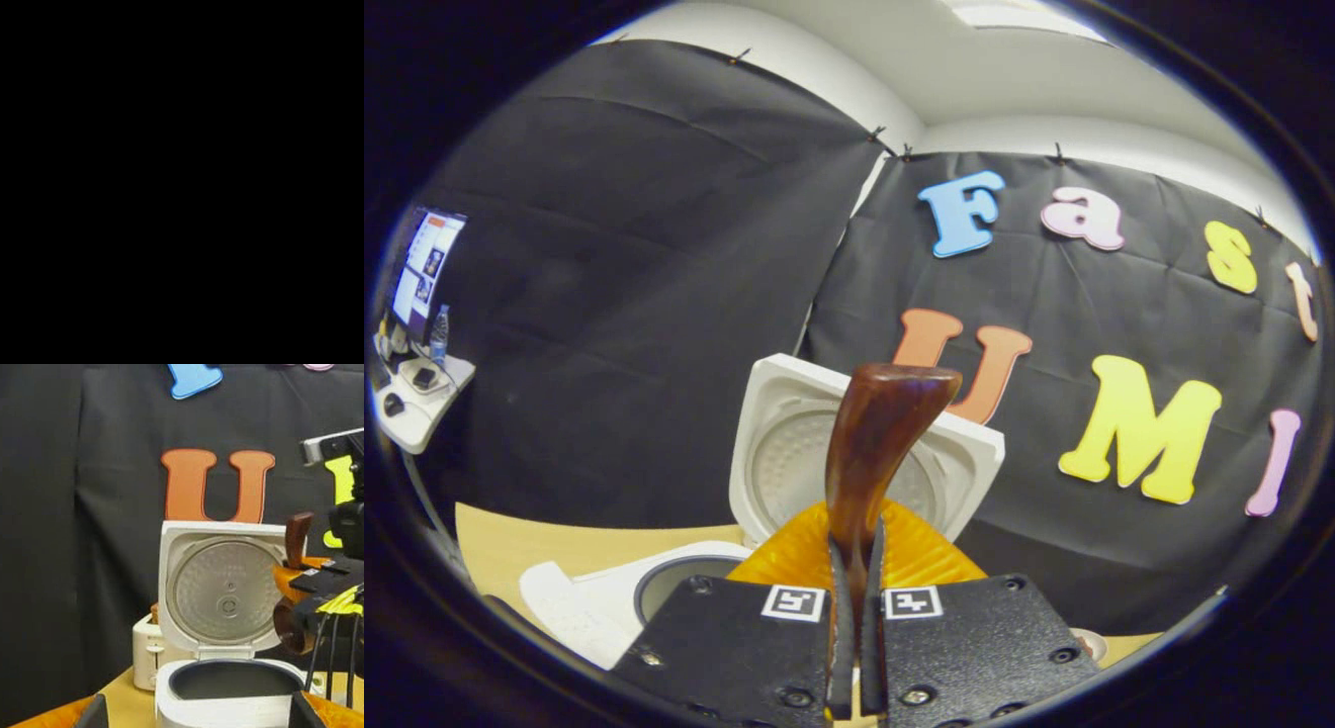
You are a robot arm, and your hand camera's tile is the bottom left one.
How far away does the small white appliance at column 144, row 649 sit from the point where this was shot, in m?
Approx. 0.737 m.
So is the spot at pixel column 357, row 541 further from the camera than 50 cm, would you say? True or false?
False.
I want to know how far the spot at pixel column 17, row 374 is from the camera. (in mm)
Approx. 834 mm.
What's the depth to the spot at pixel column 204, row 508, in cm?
Approx. 105.7 cm.
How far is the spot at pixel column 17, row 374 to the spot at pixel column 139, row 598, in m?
Approx. 0.762 m.
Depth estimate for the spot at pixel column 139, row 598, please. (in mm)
Approx. 1079 mm.
